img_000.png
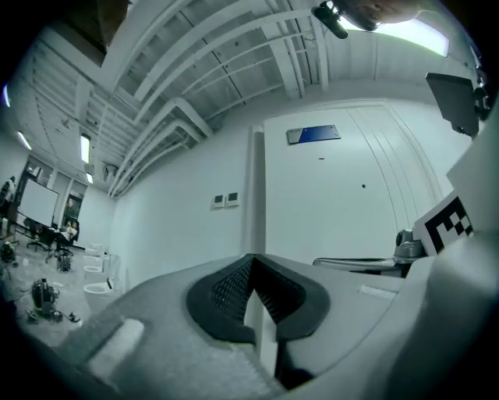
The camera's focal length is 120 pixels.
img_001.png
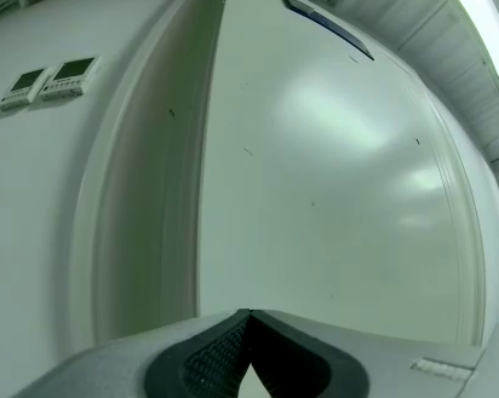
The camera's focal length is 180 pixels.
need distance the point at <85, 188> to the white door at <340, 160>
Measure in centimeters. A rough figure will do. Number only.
26
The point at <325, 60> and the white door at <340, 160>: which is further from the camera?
point at <325, 60>
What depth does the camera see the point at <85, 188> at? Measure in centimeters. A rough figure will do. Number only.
15
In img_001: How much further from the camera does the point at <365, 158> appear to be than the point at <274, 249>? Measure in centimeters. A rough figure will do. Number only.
8
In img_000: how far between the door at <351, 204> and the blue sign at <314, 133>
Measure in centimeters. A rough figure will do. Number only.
40
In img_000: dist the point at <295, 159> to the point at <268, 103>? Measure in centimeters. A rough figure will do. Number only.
77
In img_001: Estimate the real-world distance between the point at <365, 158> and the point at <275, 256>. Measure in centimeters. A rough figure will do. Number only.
16
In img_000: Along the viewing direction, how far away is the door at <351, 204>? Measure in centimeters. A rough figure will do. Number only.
38
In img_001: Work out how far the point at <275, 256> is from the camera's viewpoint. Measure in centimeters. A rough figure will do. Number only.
11
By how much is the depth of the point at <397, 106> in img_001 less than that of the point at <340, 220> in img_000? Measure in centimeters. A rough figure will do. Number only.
5
